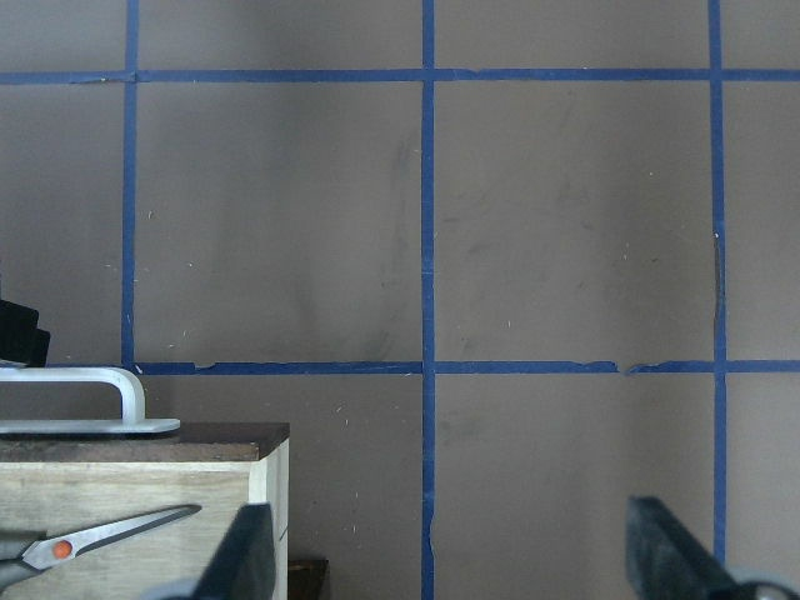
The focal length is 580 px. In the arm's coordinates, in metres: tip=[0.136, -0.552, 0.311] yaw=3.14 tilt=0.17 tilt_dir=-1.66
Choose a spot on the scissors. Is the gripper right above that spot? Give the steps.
Scissors: pixel (29, 553)
Spot straight below the gripper: (416, 399)
Gap right in the picture ≈ -0.195 m
Gap up in the picture ≈ -0.052 m
Picture right, in the arm's axes = (cos(yaw), sin(yaw)) = (cos(3.14), sin(3.14)) = (-1.000, 0.002)
Picture up, in the arm's axes = (-sin(yaw), cos(yaw)) = (-0.002, -1.000)
Move = gap right * picture right + gap up * picture up = -0.195 * (-1.000, 0.002) + (-0.052) * (-0.002, -1.000) = (0.195, 0.052) m
Goal = tip + move = (0.136, -0.552) + (0.195, 0.052) = (0.331, -0.500) m
Length of the move = sqrt(0.195^2 + 0.052^2) = 0.202 m
Lined up (within 0.02 m)? 0.202 >= 0.02, so no
